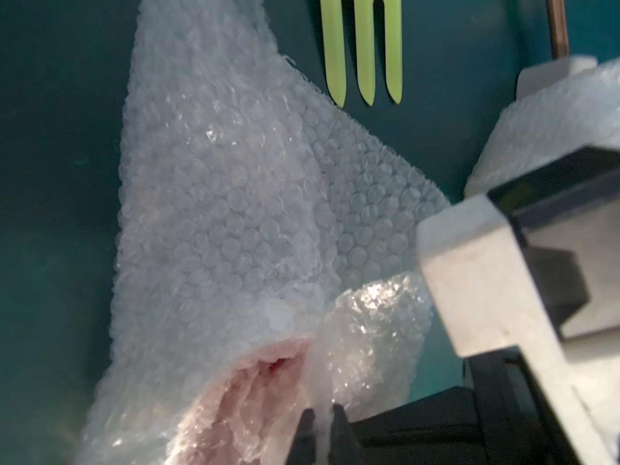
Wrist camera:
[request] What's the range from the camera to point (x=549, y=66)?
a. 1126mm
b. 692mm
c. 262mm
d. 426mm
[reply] c.
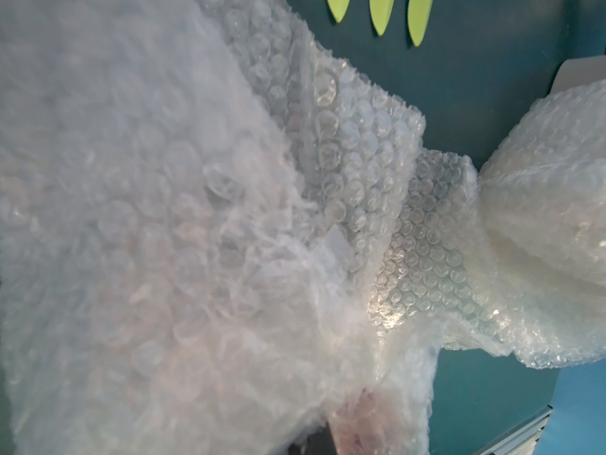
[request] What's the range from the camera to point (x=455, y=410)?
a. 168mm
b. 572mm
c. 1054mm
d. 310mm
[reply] d.
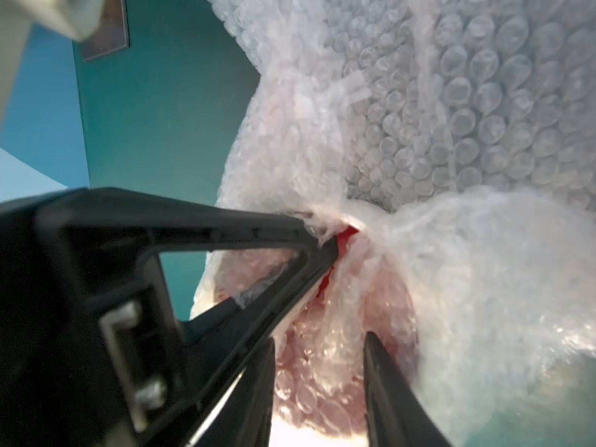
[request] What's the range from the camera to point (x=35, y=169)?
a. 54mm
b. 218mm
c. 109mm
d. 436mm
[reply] d.
